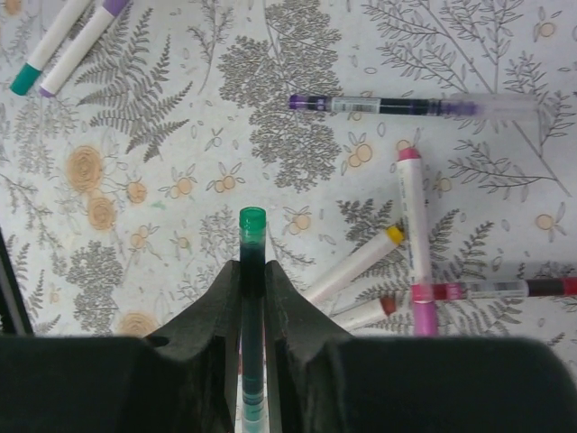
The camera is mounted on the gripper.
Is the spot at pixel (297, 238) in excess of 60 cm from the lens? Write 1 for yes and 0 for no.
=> 0
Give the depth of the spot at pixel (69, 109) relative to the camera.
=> 32.0 cm.
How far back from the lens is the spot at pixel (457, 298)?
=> I'd estimate 22.7 cm.
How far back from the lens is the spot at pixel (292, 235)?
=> 27.0 cm.
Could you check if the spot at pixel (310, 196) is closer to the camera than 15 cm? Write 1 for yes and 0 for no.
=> 0
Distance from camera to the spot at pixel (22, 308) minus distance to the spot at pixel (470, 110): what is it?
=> Around 10.9 cm, I think.
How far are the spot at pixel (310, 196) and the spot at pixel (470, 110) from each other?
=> It's about 10.6 cm.
